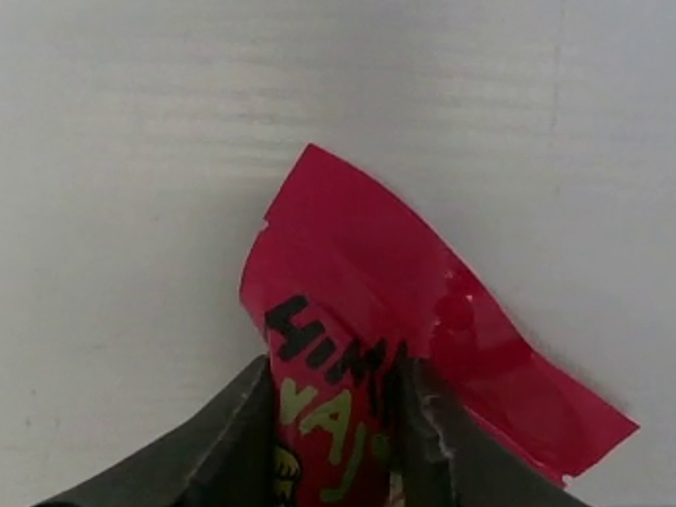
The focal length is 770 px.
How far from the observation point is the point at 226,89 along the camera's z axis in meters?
0.147

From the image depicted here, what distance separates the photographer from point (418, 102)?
14.6cm

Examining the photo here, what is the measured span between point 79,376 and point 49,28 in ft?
0.223

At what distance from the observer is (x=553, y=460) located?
154 millimetres

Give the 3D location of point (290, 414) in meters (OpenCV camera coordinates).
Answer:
(-0.008, 0.027, 0.128)

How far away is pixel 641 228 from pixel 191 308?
91mm

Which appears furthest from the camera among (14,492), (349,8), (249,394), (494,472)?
(14,492)

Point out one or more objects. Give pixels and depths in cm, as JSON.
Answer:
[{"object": "red packet", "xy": [359, 265], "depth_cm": 14.0}]

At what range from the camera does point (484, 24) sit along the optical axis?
0.470 ft

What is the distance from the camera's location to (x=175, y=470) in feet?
0.291

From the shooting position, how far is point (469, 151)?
5.81 inches

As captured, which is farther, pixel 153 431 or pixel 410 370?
pixel 153 431

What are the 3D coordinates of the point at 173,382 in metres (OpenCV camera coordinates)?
(-0.034, 0.027, 0.158)

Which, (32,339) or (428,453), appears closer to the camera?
(428,453)

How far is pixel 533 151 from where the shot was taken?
0.483 ft

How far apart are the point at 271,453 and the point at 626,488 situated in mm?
80

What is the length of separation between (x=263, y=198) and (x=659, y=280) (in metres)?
0.080

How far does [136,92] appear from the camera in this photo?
0.147 meters
